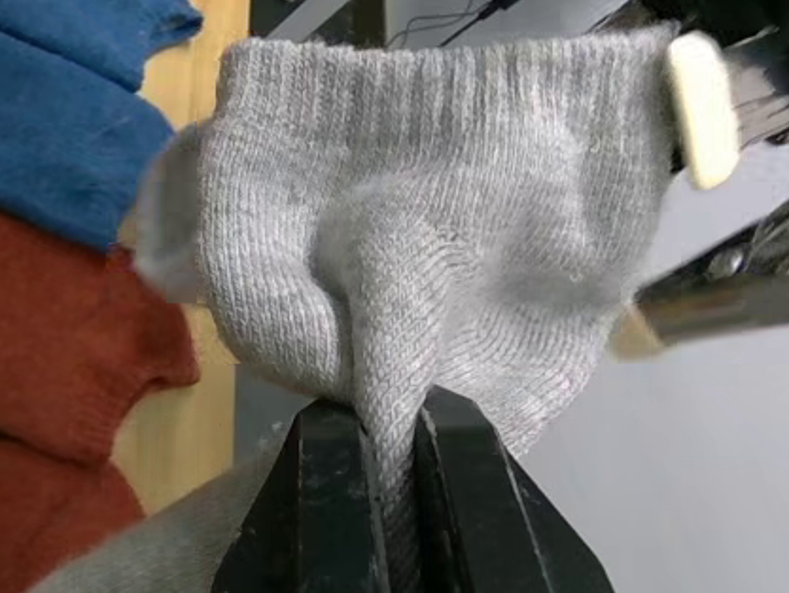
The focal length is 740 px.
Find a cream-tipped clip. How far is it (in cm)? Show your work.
Position in the image: (697, 84)
Edge pixels: (691, 33), (718, 184)
Span in pixels = sqrt((718 - 691)^2 + (184 - 33)^2) = 153 px
Actual span ≈ 2.3 cm
Distance from the camera = focal length * actual span / span in pixels = 740 * 2.3 / 153 = 11.1 cm
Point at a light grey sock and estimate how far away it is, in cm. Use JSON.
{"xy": [432, 256], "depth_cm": 10.1}
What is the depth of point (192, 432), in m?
0.30
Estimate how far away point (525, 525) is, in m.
0.07
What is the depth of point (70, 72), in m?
0.32
